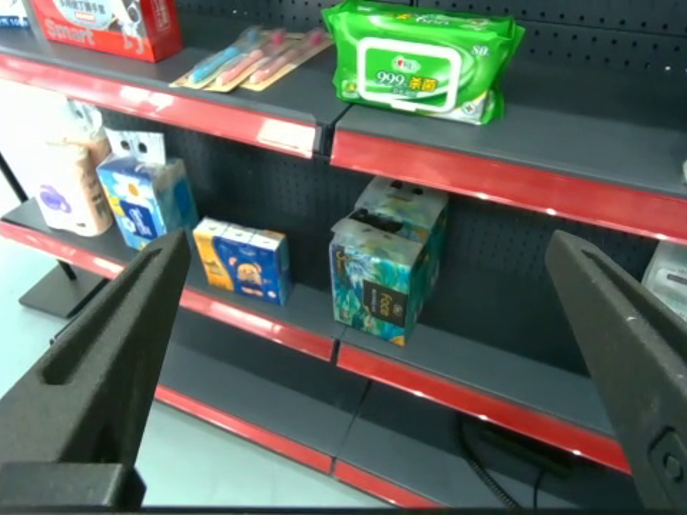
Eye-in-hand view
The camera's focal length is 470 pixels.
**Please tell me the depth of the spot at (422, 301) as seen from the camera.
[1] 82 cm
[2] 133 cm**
1

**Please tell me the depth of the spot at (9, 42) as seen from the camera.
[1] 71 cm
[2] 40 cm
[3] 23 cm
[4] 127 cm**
1

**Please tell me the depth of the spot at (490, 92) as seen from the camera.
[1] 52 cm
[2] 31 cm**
1

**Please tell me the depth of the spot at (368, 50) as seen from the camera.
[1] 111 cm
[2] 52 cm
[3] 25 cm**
2

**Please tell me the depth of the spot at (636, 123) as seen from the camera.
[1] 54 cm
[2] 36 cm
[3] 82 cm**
1

